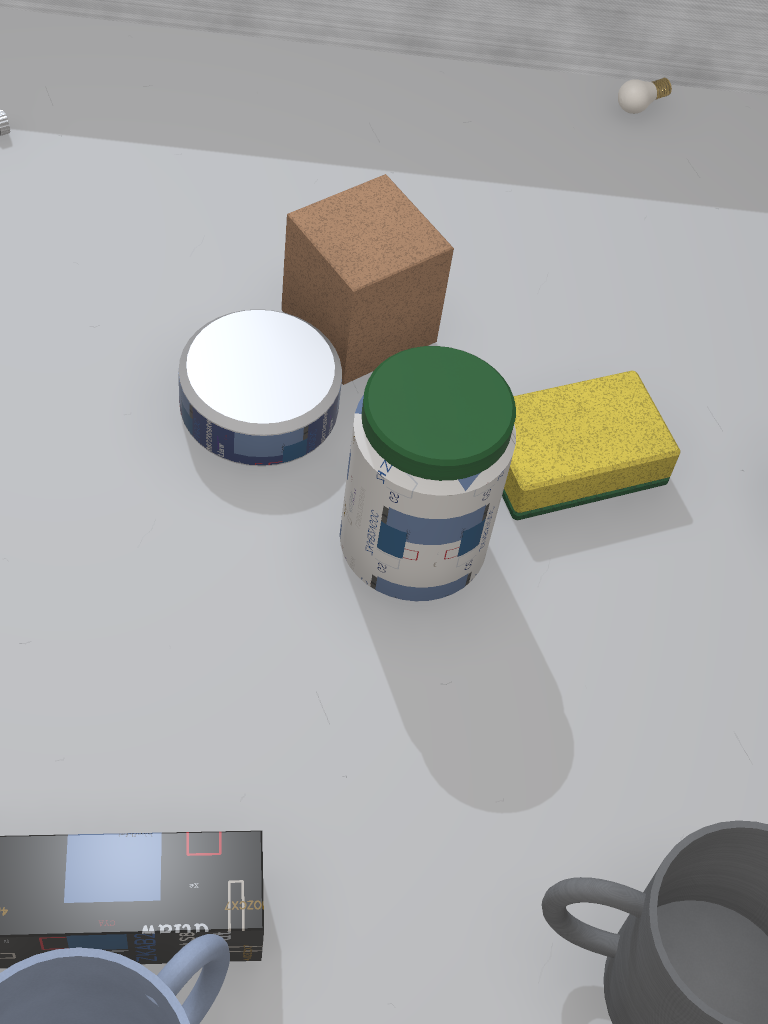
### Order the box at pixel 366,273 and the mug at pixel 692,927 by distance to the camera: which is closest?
mug

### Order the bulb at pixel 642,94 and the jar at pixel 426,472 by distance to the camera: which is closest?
jar

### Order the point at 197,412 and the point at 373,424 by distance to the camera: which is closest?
point at 373,424

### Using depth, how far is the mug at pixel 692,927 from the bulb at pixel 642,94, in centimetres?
54.0

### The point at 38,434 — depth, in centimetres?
80.7

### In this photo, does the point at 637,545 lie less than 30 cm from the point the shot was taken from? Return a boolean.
false

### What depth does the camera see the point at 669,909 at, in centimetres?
68.5

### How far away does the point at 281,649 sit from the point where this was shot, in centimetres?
74.7

